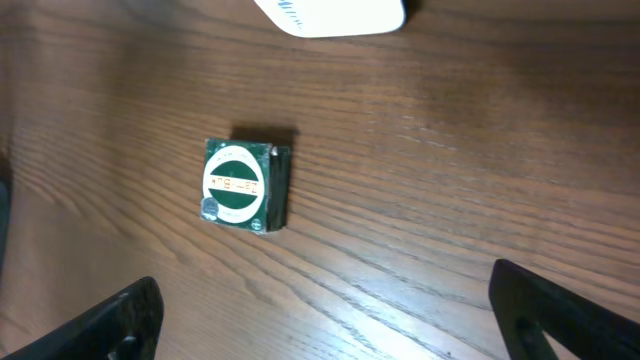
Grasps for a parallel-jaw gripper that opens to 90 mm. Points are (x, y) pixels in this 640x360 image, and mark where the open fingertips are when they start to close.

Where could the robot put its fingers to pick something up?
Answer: [[245, 239], [259, 126]]

